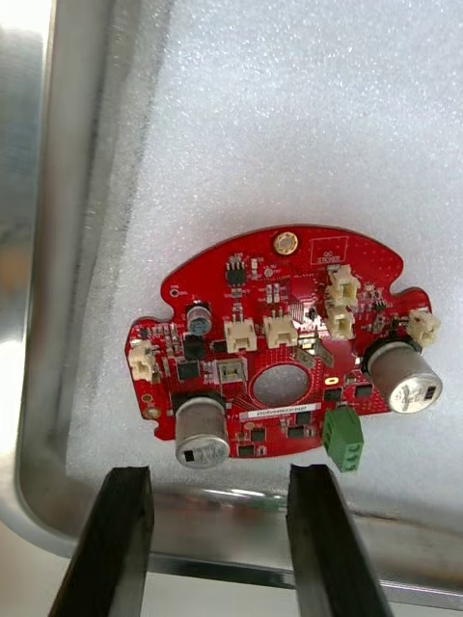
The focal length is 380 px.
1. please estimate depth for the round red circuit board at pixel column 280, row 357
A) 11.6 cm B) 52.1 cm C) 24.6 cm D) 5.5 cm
A)
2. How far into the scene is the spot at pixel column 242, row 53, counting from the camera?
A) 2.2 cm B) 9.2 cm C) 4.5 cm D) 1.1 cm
B)
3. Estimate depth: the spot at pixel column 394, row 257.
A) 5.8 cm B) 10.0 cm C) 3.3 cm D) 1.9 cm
B)
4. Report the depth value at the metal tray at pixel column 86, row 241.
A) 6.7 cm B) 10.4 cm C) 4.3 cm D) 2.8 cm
B)
